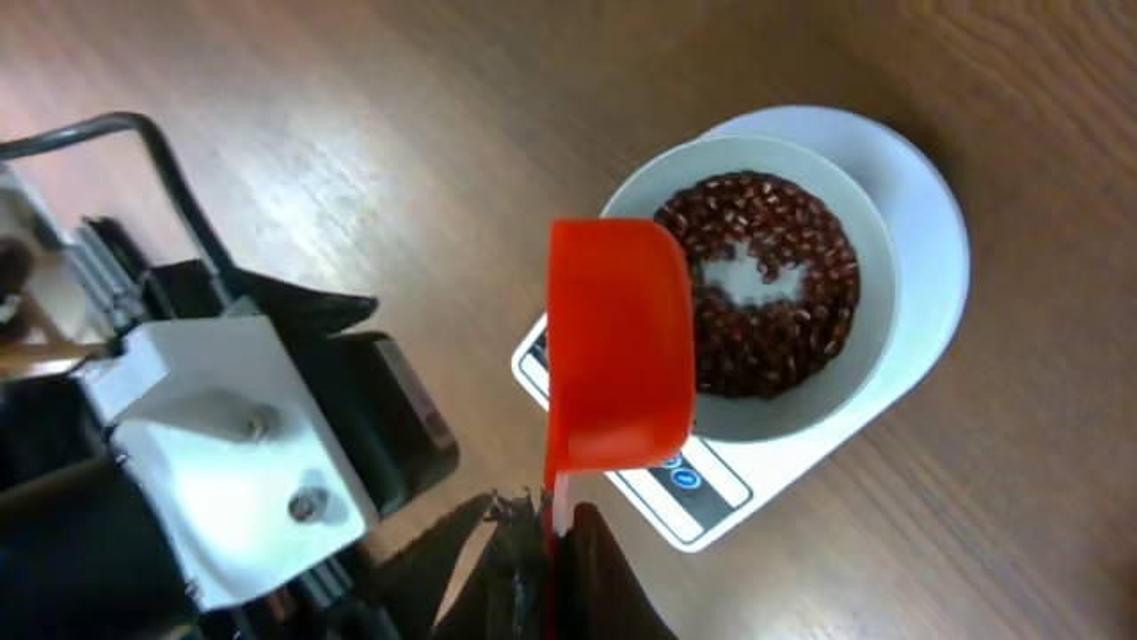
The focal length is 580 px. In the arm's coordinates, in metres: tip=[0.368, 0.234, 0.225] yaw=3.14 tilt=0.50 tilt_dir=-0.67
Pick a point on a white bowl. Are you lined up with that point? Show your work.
White bowl: at (748, 418)
Where the gripper would land: (725, 350)
Error right in the image ≈ 0.013 m
Error up in the image ≈ -0.025 m
Image right, in the arm's axes = (cos(yaw), sin(yaw)) = (cos(3.14), sin(3.14)) = (-1.000, 0.002)
Image up, in the arm's axes = (-sin(yaw), cos(yaw)) = (-0.002, -1.000)
Move = error right × image right + error up × image up = 0.013 × (-1.000, 0.002) + (-0.025) × (-0.002, -1.000) = (-0.013, 0.025) m
Goal = tip + move = (0.368, 0.234) + (-0.013, 0.025) = (0.355, 0.259) m
Distance to move = √((-0.013)² + 0.025²) = 0.028 m
Lined up (within 0.02 m)? 0.028 ≥ 0.02, so no
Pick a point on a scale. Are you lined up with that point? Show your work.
Scale: at (697, 495)
Where the gripper would land: (725, 350)
Error right in the image ≈ -0.016 m
Error up in the image ≈ -0.085 m
Image right, in the arm's axes = (cos(yaw), sin(yaw)) = (cos(3.14), sin(3.14)) = (-1.000, 0.002)
Image up, in the arm's axes = (-sin(yaw), cos(yaw)) = (-0.002, -1.000)
Move = error right × image right + error up × image up = -0.016 × (-1.000, 0.002) + (-0.085) × (-0.002, -1.000) = (0.016, 0.085) m
Goal = tip + move = (0.368, 0.234) + (0.016, 0.085) = (0.384, 0.319) m
Distance to move = √(0.016² + 0.085²) = 0.086 m
Lined up (within 0.02 m)? 0.086 ≥ 0.02, so no
